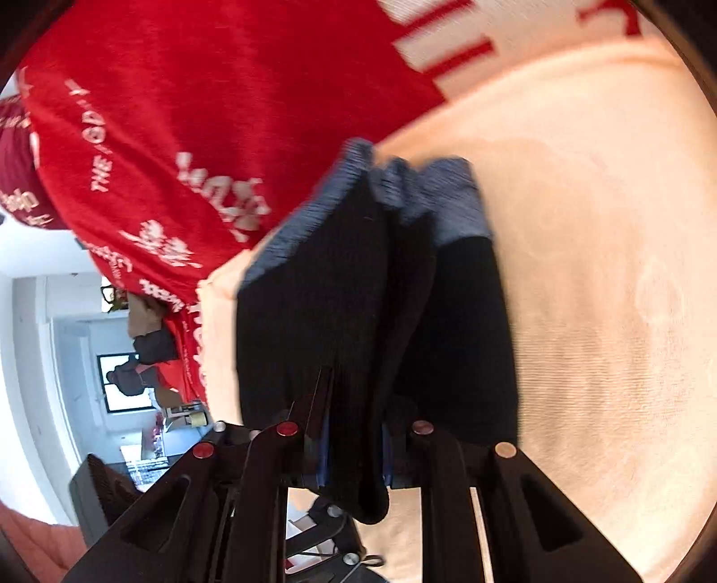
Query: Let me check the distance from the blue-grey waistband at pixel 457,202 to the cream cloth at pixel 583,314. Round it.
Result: 8 centimeters
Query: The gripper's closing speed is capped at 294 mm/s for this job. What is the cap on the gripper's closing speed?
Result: 294 mm/s
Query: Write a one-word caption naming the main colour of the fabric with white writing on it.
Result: Red
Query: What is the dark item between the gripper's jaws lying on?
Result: On a cream cloth
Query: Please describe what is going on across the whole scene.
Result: A black gripper is pinching a black piece of fabric with a blue-grey band, which rests on a cream cloth. Beside it is a red fabric with white lettering and designs. Part of a room with white walls shows at the left edge, tilted on its side.
